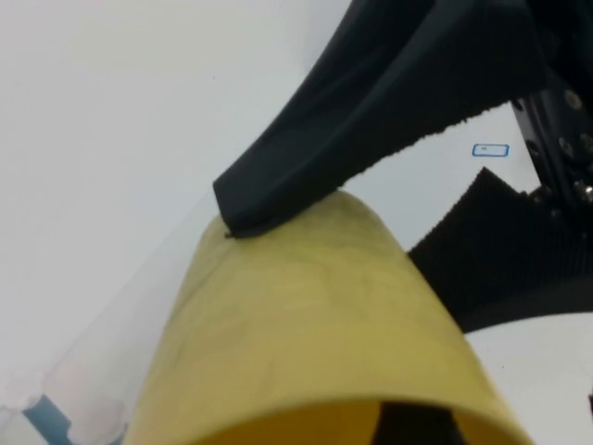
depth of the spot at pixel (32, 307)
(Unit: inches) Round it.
22 in.
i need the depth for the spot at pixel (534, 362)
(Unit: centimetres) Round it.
It's 45 cm away.
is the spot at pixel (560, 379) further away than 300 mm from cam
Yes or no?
Yes
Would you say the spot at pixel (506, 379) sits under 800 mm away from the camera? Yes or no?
Yes
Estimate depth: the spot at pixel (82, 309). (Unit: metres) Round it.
It's 0.61 m away.
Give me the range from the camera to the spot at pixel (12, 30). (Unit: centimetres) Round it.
About 50 cm.
